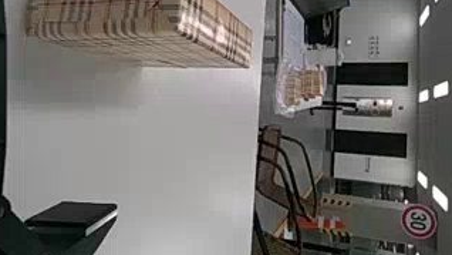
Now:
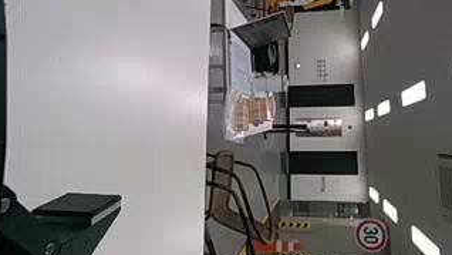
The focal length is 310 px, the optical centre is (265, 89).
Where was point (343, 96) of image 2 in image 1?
[395, 75]
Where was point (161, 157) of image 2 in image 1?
[211, 128]
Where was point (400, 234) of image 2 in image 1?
[449, 223]
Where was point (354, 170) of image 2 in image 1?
[402, 153]
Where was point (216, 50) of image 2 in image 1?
[270, 21]
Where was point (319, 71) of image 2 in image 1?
[370, 49]
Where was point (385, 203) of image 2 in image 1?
[435, 189]
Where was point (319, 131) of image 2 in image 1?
[367, 111]
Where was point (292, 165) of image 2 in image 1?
[337, 144]
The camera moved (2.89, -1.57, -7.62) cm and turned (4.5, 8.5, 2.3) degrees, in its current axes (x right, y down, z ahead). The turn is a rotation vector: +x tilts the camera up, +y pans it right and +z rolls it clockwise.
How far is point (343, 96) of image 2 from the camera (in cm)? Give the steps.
Match in image 1: (395, 75)
Lens distortion: small
With the camera's turn undone = (395, 75) rotated by (-4.5, -8.5, -2.3) degrees = (343, 95)
Disparity in y = 95 − 96 = -1 px, too small to triangulate
Depth by eye ≈ 895.2 cm
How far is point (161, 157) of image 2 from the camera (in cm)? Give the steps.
Match in image 1: (211, 128)
Lens distortion: small
With the camera's turn undone = (211, 128) rotated by (-4.5, -8.5, -2.3) degrees = (163, 158)
Disparity in x = 163 − 161 = 2 px, too small to triangulate
Depth by eye ≈ 46.5 cm
